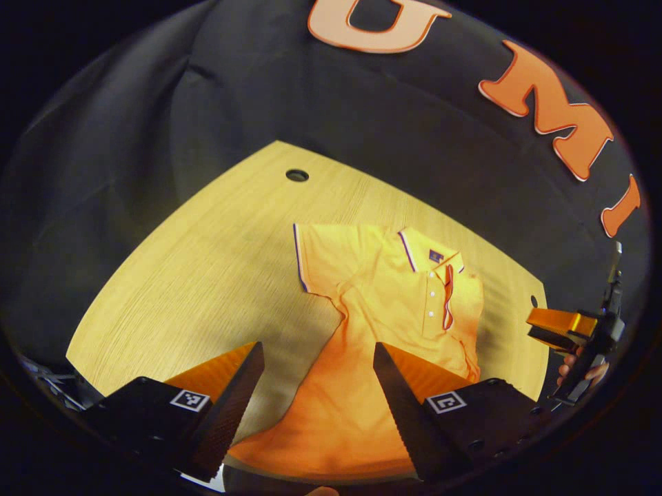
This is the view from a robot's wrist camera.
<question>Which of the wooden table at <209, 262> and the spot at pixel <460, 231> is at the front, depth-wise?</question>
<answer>The wooden table at <209, 262>.</answer>
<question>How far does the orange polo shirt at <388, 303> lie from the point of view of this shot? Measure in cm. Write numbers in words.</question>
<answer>Thirty-five centimetres.</answer>
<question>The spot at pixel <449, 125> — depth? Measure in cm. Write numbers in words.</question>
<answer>Thirty-seven centimetres.</answer>
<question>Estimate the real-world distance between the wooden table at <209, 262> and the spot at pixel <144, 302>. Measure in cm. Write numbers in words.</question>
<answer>Thirteen centimetres.</answer>
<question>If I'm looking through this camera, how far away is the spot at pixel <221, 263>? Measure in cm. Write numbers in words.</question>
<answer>Thirty-one centimetres.</answer>
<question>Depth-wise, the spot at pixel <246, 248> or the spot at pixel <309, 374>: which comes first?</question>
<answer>The spot at pixel <309, 374>.</answer>
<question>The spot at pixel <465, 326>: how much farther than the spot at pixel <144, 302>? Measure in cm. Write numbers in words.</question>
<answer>Thirteen centimetres.</answer>
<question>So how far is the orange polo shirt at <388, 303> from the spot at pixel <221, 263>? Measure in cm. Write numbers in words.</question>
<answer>Twenty-eight centimetres.</answer>
